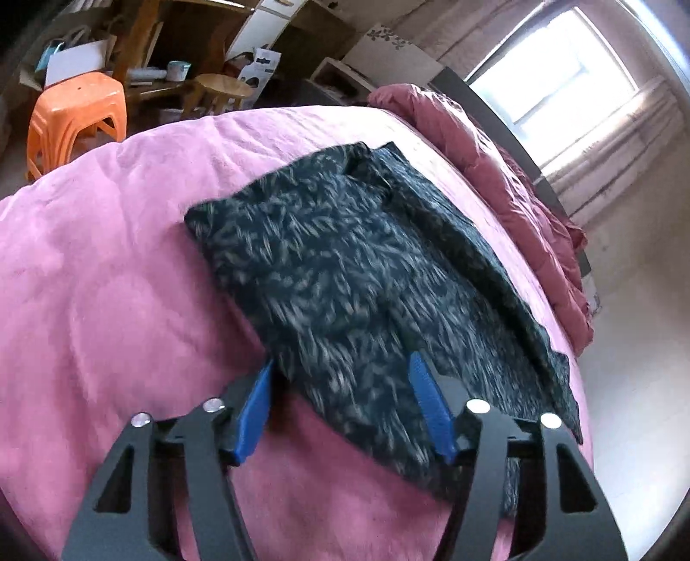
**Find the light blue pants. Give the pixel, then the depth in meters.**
I don't see the light blue pants anywhere in the frame.

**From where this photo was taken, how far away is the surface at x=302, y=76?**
1.240 m

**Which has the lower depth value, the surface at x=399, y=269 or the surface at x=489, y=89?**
the surface at x=399, y=269

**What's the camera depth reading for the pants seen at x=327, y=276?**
0.131 m

